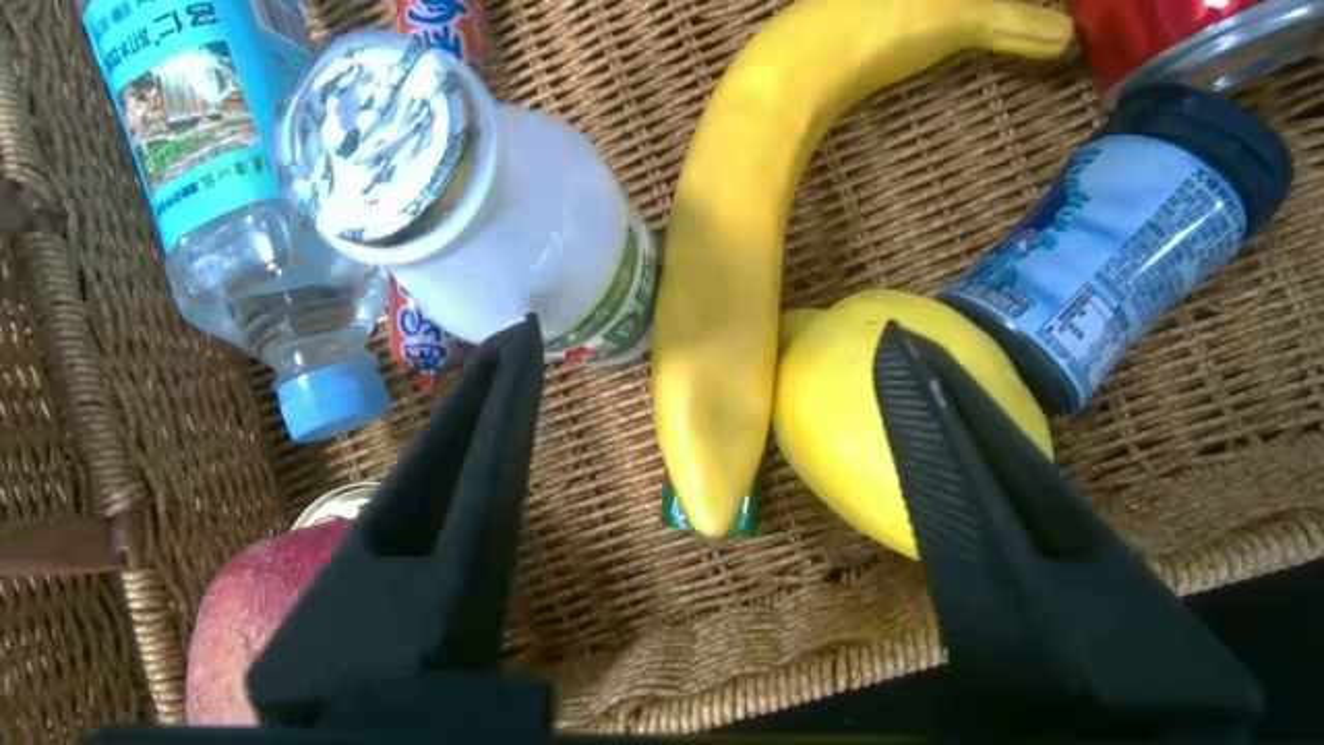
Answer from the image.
After turning the image 90 degrees clockwise, is the banana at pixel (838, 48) below or above the white bottle at pixel (447, 185)?
Answer: below
To slide the white bottle at pixel (447, 185) horizontally in the image until it touches the banana, which way does the white bottle at pixel (447, 185) move, right or left?
Answer: right
Moving at the same steady speed straight from the camera, which could the gripper reach first, the white bottle at pixel (447, 185) or the banana?
Answer: the white bottle
